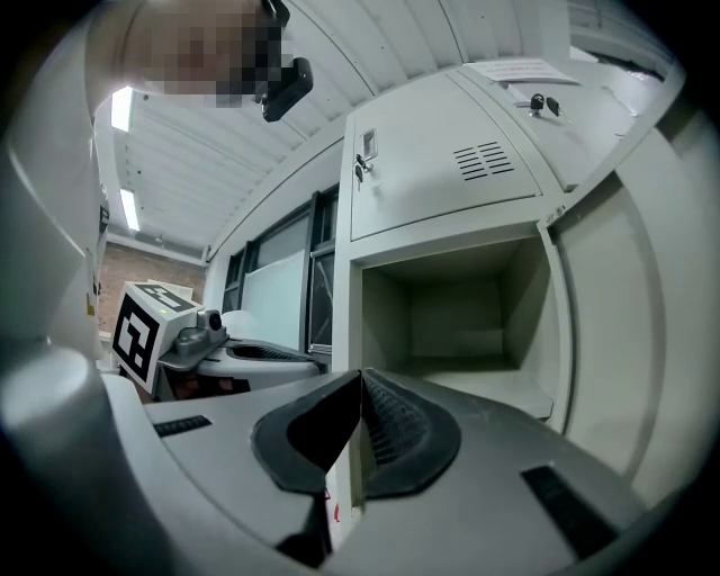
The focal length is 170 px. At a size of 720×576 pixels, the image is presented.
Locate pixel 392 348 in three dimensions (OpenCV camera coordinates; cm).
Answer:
(7.9, 15.5, 40.9)

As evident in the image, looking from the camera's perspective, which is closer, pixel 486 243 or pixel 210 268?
pixel 486 243

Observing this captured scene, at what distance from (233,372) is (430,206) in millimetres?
265

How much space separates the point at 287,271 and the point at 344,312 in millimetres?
1673

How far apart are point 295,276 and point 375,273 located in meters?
1.408

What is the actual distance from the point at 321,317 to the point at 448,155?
135.2 centimetres

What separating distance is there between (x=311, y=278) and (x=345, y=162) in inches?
45.42

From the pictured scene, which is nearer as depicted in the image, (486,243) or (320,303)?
(486,243)

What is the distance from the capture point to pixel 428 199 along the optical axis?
0.197m

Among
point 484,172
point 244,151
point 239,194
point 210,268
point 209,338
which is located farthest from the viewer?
point 210,268

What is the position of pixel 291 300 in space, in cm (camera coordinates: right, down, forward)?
(-66.0, 13.7, 155.0)

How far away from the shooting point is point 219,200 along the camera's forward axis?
1827 mm

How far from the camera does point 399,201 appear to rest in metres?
0.220

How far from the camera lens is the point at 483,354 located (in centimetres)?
43.3

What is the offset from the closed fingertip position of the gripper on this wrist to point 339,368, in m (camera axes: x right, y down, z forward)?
(-0.023, 0.061, 0.116)

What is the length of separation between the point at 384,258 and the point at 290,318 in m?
1.489

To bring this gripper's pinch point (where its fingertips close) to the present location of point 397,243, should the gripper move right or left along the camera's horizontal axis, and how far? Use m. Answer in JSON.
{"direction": "right", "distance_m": 0.054}

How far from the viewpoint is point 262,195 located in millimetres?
1672

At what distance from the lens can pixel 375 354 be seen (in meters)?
0.331

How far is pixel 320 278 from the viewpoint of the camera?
55.91 inches

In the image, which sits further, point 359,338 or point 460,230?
point 359,338

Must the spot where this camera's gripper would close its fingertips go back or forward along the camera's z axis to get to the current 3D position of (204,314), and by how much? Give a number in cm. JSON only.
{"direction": "forward", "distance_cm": 2.2}

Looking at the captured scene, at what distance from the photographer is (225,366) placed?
0.104m

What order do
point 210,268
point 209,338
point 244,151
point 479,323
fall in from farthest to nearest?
point 210,268, point 244,151, point 479,323, point 209,338

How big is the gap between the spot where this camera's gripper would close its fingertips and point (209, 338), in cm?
13.8

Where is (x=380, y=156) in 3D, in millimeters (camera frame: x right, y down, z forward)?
(36, -231, 258)

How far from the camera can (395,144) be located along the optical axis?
245 millimetres
